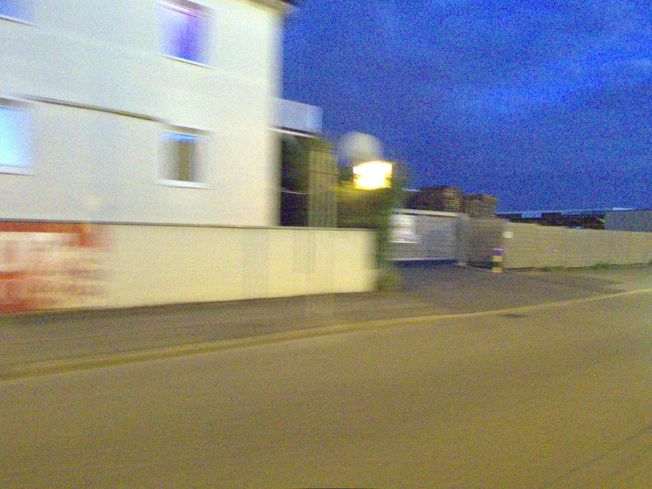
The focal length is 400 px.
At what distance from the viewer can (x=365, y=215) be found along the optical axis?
10.8m

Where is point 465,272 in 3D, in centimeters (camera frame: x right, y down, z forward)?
(560, 109, 1591)

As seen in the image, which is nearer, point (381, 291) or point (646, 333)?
point (646, 333)

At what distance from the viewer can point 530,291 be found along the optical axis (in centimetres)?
1232

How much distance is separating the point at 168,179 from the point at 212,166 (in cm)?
112

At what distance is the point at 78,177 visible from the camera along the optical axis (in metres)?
8.94

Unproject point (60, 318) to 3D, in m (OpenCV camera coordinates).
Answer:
(-4.44, 1.19, 6.85)

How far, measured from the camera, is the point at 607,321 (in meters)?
8.15

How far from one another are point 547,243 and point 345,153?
13.1 meters

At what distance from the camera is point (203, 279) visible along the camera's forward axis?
8.09 meters

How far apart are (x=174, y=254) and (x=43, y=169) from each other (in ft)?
11.7

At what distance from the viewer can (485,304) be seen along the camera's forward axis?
9.97m

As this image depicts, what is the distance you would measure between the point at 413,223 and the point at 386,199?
6618mm

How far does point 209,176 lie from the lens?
10402 millimetres

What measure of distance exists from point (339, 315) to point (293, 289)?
1721 millimetres

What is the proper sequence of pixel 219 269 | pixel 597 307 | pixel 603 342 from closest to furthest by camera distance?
pixel 603 342 < pixel 219 269 < pixel 597 307

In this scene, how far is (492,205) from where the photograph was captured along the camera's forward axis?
28.4 metres

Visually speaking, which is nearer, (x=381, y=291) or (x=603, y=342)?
(x=603, y=342)

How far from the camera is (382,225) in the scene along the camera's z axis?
33.4 feet

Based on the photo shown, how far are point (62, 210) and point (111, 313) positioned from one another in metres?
3.11

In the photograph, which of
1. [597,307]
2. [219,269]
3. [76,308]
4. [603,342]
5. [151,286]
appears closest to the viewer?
[603,342]

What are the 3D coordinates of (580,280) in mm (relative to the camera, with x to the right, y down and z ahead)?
(9601, 1321, 14879)

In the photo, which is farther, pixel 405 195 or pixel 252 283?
pixel 405 195
